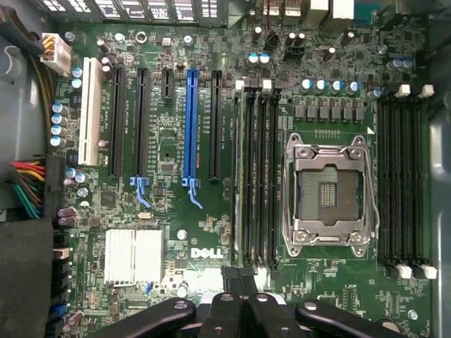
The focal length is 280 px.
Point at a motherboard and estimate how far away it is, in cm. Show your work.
Location: (251, 144)
Opposite edges: (66, 172), (428, 172)
Span in pixels = 428 - 66 = 362 px
Actual span ≈ 30.7 cm
Depth = focal length * actual span / span in pixels = 280 * 30.7 / 362 = 23.7 cm
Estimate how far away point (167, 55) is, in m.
0.24
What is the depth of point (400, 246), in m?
0.24
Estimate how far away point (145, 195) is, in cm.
23.2
